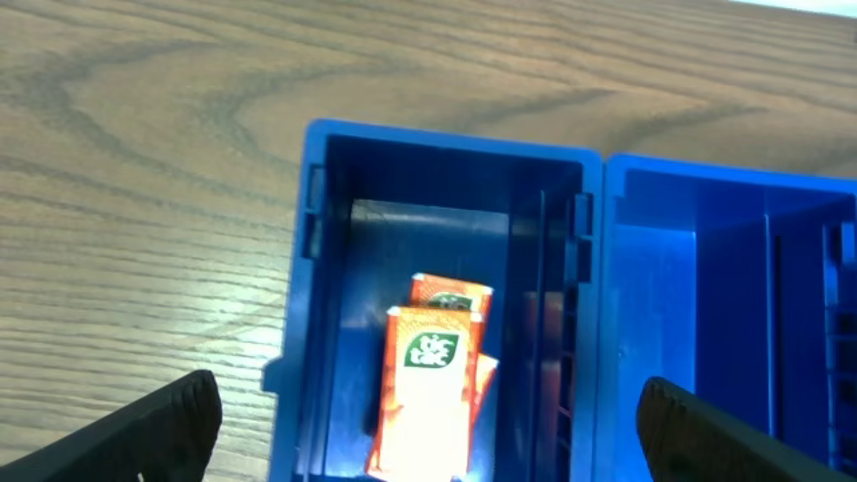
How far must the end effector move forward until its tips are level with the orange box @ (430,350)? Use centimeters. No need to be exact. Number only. 6
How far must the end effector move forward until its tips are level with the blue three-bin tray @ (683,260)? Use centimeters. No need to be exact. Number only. 14
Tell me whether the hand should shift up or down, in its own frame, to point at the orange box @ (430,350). down
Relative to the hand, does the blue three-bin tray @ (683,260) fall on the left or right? right
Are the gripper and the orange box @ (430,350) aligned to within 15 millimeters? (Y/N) N
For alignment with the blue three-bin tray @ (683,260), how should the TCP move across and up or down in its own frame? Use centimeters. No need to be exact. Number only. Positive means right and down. (13, 4)
